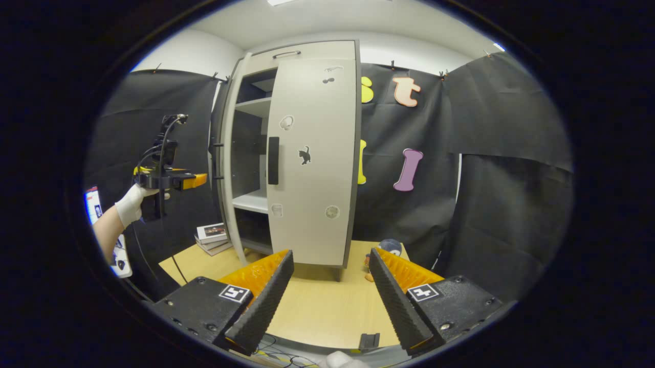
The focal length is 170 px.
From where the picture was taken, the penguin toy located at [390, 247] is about 0.546 m away.
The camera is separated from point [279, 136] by 0.425 m.
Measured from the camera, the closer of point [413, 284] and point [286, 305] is point [413, 284].
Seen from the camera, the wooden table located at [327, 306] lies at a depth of 0.439 m.
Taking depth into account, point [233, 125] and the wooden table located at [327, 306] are 0.870 m apart.
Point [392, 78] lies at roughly 0.792 m from the camera.
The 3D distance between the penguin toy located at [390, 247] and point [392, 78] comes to 1.117 m.
